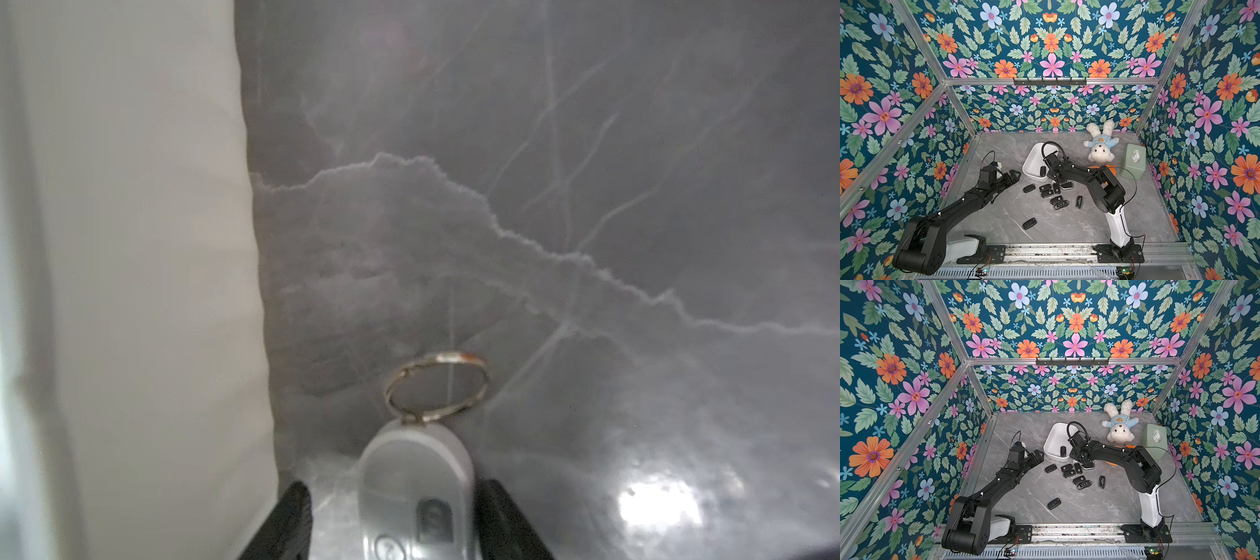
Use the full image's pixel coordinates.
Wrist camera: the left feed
Q: Say whether the silver car key at (415, 540) is less than 3 centimetres from the pincer tips.
A: yes
